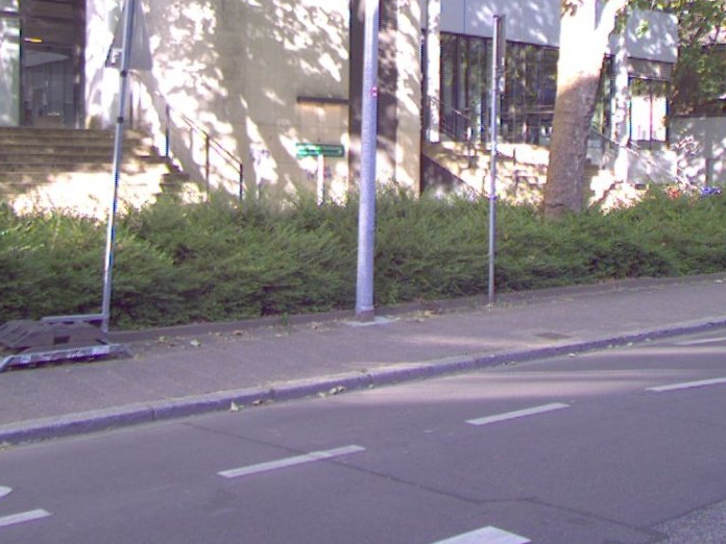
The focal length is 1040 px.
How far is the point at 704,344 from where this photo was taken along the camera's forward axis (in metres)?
10.1

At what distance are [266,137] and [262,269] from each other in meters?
9.82

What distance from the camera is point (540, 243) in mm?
13325

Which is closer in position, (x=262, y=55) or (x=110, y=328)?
(x=110, y=328)

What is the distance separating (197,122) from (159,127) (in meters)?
0.72

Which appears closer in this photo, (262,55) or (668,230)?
(668,230)

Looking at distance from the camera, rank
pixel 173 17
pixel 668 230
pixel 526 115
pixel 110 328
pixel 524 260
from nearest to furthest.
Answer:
pixel 110 328 < pixel 524 260 < pixel 668 230 < pixel 173 17 < pixel 526 115

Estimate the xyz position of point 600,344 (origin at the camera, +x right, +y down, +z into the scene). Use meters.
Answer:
(2.30, 0.66, 10.21)

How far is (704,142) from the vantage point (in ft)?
153

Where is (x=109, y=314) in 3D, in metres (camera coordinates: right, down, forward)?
(-2.25, 0.36, 9.18)

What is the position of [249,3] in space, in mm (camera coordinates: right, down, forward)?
(-2126, -4858, 19100)

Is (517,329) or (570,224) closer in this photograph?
(517,329)

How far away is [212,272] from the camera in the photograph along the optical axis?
395 inches

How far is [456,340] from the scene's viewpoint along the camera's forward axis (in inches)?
380

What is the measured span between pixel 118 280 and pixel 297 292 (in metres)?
1.97

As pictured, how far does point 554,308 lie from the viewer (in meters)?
11.5

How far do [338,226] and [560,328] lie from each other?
2732mm

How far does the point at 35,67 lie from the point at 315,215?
13.8 meters

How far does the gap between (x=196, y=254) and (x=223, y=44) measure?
9407 millimetres

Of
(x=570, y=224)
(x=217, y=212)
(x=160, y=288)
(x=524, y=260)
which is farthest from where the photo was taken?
(x=570, y=224)

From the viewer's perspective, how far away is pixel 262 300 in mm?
10099

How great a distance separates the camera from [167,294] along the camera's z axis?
940 cm

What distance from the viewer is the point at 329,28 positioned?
20.4 m
